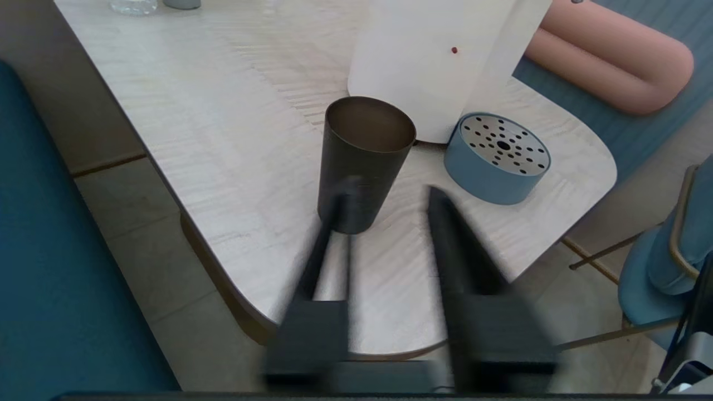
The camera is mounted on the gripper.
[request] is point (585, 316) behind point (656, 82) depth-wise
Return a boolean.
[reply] True
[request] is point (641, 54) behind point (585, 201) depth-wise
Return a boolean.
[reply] True
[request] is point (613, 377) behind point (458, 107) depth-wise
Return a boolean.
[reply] True
